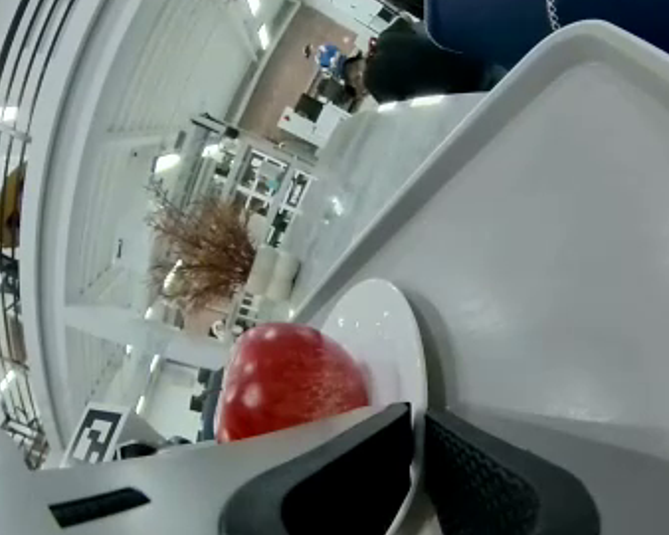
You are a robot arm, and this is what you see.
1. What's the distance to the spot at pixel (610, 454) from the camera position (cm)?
Roughly 5.0 cm.
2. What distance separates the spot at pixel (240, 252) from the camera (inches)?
Roughly 21.0 in.
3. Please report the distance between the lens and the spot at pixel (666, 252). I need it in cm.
Roughly 4.9 cm.
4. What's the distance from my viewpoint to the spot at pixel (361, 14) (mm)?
Roughly 4597 mm.
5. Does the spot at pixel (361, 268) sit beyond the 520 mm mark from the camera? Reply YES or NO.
NO.
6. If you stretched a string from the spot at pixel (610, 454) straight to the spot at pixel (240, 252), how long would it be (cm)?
Roughly 54.3 cm.
